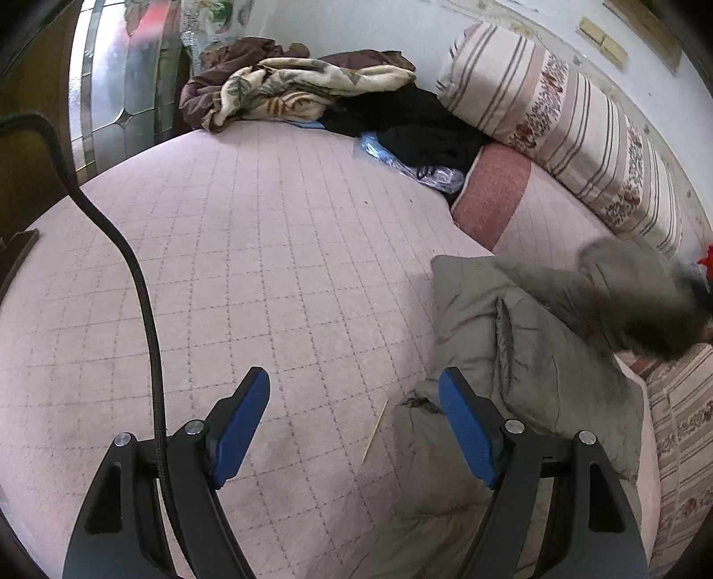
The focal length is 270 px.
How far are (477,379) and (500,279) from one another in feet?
0.413

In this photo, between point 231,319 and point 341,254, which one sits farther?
point 341,254

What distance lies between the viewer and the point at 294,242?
296 mm

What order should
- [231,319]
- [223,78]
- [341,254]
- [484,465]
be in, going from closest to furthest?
[484,465] → [231,319] → [341,254] → [223,78]

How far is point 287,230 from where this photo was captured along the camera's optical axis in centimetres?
30.5

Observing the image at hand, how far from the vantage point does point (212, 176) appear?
32.5 centimetres

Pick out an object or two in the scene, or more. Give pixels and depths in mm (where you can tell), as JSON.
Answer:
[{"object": "thin wooden stick", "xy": [375, 430], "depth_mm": 196}, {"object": "pink quilted bed", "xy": [250, 267], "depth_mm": 253}, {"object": "pink bolster", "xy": [526, 209], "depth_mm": 447}, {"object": "large grey-green padded jacket", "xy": [526, 356], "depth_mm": 201}, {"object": "black cable", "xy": [142, 285]}, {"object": "striped floral pillow", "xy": [562, 116]}]

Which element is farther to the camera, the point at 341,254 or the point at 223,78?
the point at 223,78

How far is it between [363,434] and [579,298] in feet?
0.911

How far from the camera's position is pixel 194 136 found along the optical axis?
38.8 centimetres

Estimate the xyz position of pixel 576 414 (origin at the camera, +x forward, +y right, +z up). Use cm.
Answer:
(17.7, 20.8, -11.0)

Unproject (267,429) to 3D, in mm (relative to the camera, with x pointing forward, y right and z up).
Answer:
(169, -62, -91)

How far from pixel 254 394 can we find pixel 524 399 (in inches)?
8.11

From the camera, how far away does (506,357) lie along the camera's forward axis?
0.695 feet

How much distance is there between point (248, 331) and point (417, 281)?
0.206m

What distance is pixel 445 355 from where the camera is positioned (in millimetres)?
214

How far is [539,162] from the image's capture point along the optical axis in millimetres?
443

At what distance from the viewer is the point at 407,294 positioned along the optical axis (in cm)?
30.6
